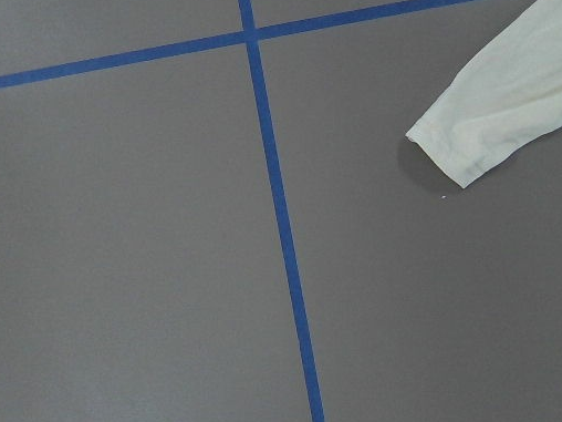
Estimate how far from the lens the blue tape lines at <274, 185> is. 42.4cm
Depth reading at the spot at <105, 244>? 43.5cm
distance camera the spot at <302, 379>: 42.4cm
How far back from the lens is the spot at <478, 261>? 41.3cm
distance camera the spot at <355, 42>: 41.7cm
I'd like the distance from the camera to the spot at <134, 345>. 43.4cm
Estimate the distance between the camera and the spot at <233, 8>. 42.3cm
